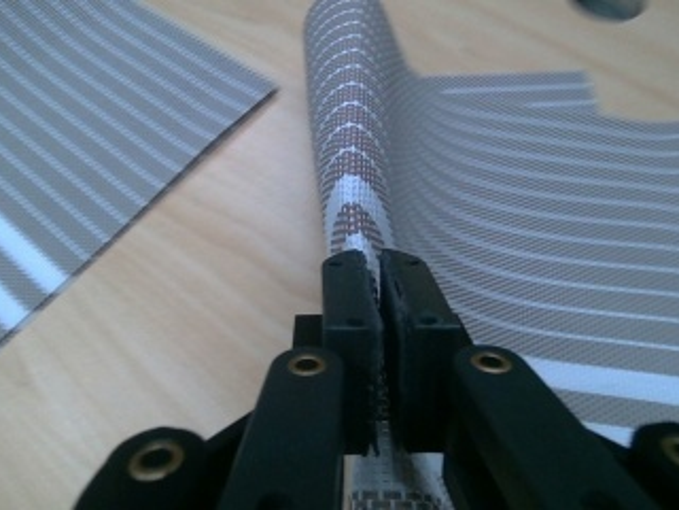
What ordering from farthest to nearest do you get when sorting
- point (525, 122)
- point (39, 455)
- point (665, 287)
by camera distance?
point (525, 122), point (665, 287), point (39, 455)

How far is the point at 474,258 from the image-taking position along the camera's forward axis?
224 millimetres

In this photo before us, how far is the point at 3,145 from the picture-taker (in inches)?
9.97

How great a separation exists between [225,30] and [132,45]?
0.194 feet

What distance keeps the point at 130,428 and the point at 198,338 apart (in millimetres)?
46

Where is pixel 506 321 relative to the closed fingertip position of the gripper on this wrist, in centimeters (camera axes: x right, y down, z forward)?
(6.9, 2.4, 9.8)

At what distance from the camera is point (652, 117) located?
26.3 centimetres

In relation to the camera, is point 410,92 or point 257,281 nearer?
point 257,281

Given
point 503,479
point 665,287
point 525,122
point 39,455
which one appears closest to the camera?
point 503,479

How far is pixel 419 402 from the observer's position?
7.8cm

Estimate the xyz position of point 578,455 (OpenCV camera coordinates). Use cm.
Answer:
(2.7, 2.3, 5.2)

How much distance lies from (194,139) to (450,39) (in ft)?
0.559

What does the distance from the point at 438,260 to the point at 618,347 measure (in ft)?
0.286

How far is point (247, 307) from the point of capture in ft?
0.710

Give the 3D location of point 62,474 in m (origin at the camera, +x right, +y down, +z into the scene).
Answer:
(-0.114, 0.091, 0.186)

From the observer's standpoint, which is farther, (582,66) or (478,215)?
(582,66)

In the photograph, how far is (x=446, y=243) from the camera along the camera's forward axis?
228 millimetres

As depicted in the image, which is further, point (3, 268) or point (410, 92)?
point (410, 92)

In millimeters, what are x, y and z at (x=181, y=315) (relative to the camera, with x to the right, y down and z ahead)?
(-74, 28, 215)

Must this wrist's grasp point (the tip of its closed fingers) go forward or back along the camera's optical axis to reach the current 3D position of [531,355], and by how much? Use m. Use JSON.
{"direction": "forward", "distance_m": 0.091}

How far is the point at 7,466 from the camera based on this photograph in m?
0.188

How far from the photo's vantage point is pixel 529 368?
69 mm

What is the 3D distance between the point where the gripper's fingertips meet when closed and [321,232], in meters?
0.122

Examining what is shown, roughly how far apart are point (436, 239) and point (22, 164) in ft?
0.743

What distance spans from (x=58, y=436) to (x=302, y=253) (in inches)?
5.22

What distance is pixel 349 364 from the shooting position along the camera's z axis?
0.077 m

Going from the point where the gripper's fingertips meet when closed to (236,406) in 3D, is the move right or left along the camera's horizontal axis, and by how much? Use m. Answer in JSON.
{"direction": "left", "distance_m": 0.051}
